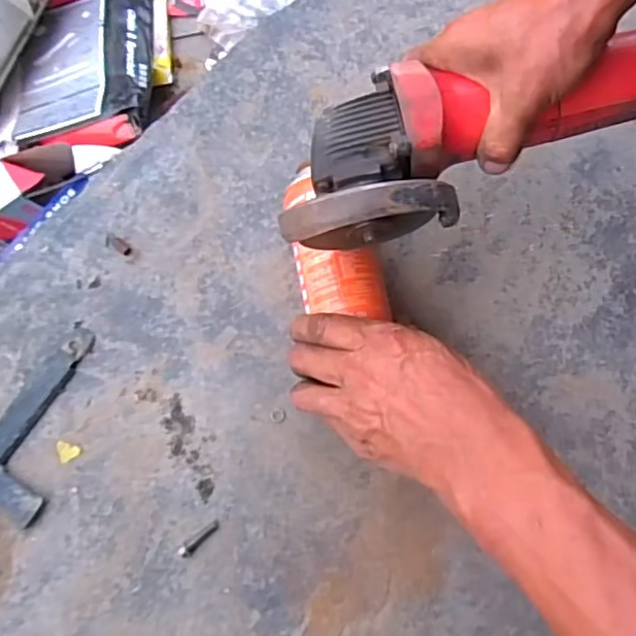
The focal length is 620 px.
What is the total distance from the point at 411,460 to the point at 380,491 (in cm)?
9.6

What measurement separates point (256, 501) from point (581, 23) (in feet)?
1.221

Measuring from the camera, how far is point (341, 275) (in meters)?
0.427

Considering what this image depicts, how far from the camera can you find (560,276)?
1.544 ft

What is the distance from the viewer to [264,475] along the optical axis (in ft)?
1.521

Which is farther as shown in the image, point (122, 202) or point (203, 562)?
point (122, 202)

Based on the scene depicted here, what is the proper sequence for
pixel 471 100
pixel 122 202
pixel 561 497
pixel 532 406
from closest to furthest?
pixel 561 497 < pixel 471 100 < pixel 532 406 < pixel 122 202

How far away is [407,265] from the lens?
48.6 centimetres

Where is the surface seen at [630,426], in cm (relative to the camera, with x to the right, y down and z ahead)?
(22.4, 7.6, 43.9)

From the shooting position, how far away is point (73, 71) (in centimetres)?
66.2

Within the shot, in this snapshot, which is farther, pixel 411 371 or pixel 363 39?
pixel 363 39

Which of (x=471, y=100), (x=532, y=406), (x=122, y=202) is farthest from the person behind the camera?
(x=122, y=202)

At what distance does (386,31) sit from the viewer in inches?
21.43

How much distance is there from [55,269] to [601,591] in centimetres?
43.7

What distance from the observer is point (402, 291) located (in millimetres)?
480

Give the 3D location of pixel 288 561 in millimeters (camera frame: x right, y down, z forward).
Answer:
(-18, 162, 446)

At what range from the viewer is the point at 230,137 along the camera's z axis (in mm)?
534

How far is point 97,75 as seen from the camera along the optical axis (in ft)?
2.135

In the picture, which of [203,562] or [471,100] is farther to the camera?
[203,562]

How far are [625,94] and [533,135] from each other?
6.1 cm

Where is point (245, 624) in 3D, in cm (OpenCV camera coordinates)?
(-4.5, 19.8, 44.0)

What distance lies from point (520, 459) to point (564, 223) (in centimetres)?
23.6

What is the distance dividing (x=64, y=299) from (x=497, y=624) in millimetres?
390
